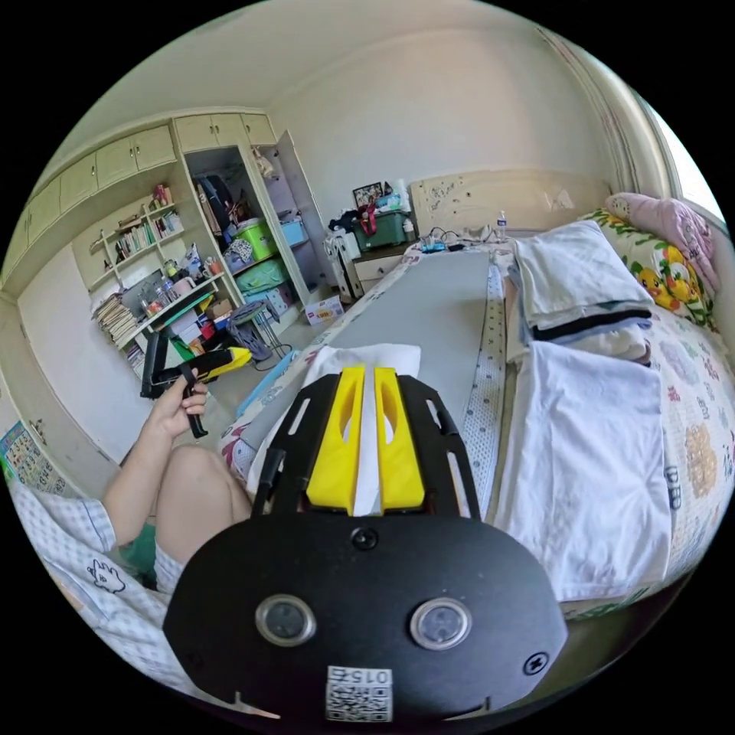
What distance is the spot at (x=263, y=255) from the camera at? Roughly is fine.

~2.2 m

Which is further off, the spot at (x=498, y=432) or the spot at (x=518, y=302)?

the spot at (x=518, y=302)

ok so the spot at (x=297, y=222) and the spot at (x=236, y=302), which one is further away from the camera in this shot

the spot at (x=297, y=222)

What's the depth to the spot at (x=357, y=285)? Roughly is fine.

~2.3 m

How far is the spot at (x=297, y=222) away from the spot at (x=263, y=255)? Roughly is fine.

~0.8 m

